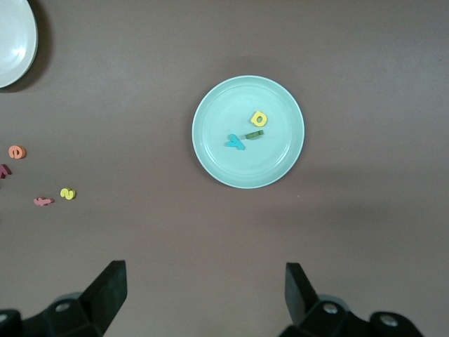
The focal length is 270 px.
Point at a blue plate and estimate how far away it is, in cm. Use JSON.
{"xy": [225, 111], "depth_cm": 48.9}
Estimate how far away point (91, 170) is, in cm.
52.3
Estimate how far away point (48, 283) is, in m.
0.57
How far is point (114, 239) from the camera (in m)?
0.55
